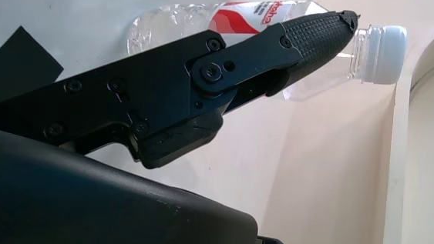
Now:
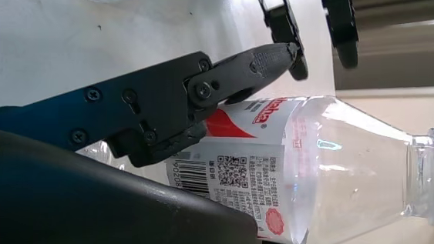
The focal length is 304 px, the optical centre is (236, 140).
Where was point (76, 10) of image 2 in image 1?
out of view
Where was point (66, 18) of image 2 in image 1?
out of view
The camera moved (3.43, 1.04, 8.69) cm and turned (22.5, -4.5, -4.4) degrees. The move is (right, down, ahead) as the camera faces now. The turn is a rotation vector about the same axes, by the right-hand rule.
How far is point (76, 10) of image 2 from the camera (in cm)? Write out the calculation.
Same point in image 1: out of view, so can't triangulate
Estimated depth: about 14.8 cm
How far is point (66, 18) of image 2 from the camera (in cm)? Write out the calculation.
Same point in image 1: out of view, so can't triangulate
Estimated depth: about 14.4 cm
